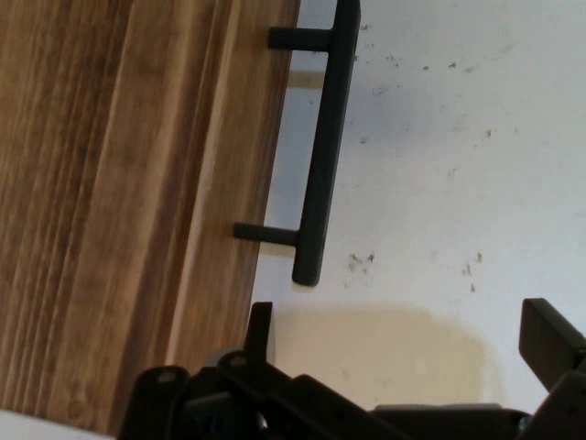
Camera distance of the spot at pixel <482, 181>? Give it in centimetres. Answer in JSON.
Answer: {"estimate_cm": 37.7}
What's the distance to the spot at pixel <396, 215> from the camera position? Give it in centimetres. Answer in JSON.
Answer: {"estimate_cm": 38.6}
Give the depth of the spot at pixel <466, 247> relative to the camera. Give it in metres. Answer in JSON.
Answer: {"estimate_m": 0.371}
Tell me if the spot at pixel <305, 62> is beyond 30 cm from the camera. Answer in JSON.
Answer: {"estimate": true}
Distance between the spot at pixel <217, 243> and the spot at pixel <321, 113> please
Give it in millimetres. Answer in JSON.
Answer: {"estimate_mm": 99}
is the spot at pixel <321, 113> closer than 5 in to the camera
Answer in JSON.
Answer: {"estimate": false}
